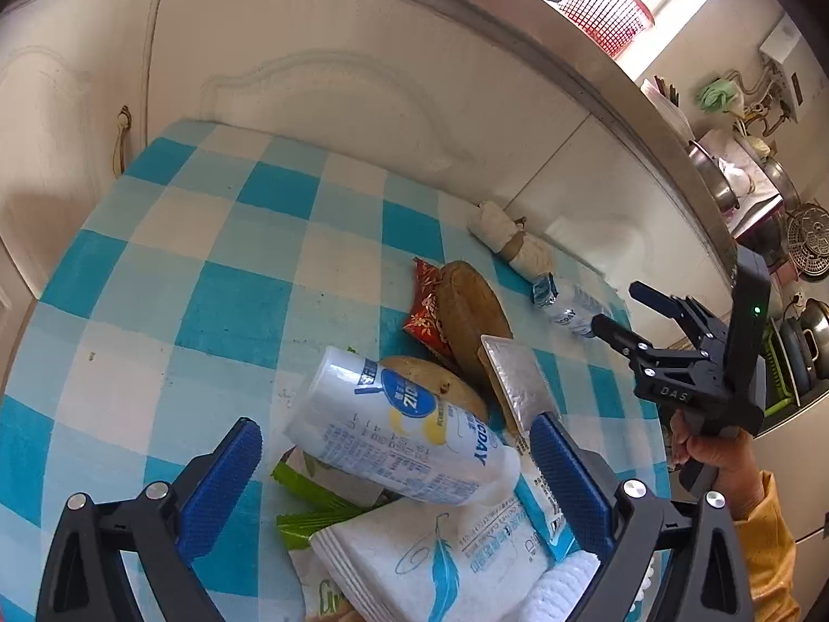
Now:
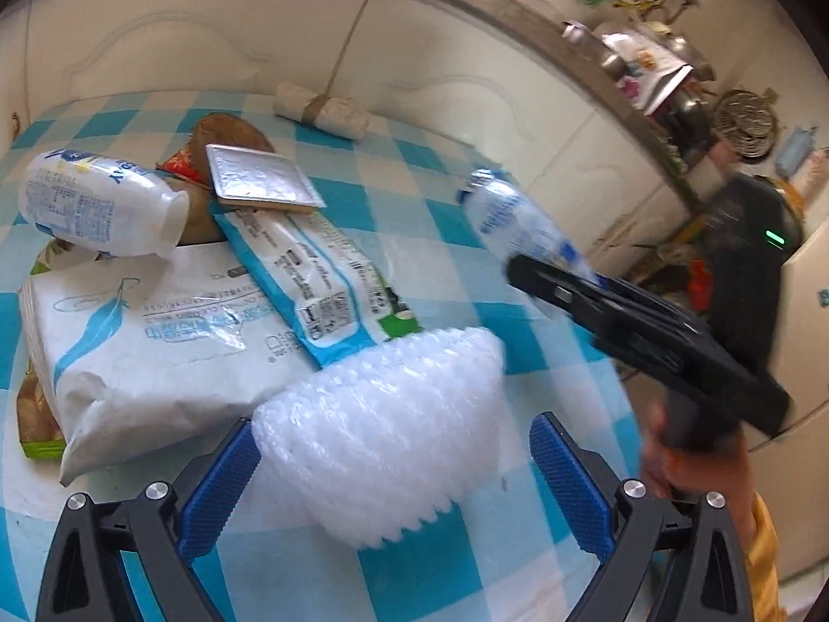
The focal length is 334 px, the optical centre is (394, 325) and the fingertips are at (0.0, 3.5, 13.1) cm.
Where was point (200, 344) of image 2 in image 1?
[498, 562]
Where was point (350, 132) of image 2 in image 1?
[534, 276]
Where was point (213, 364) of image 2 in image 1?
[509, 576]
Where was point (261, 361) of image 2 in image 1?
[526, 562]
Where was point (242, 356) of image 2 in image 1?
[518, 562]
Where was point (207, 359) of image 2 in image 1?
[505, 574]
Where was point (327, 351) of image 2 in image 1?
[557, 547]
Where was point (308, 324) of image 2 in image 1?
[553, 532]
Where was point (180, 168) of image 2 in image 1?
[429, 337]
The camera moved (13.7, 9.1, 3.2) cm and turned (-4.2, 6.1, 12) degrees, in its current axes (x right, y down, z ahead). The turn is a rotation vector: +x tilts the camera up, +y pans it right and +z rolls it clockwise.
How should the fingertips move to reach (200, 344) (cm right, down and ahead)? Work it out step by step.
Match in image 1: (498, 562)
Lens distortion: too large to triangulate
Estimated depth ~ 11.4 cm
Right of the camera ~ -7.5 cm
Down from the camera ~ 0.7 cm
Offset = (right, down, depth) - fingertips = (-7.5, 0.7, 11.4) - (0.0, 3.5, 13.1) = (-7.5, -2.8, -1.7) cm
Between the fingers? no
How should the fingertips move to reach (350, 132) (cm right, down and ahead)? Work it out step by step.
Match in image 1: (534, 276)
Lens distortion: too large to triangulate
Estimated depth ~ 27.6 cm
Right of the camera ~ -4.2 cm
Down from the camera ~ -18.2 cm
Offset = (right, down, depth) - fingertips = (-4.2, -18.2, 27.6) - (0.0, 3.5, 13.1) = (-4.2, -21.7, 14.5) cm
Between the fingers? no
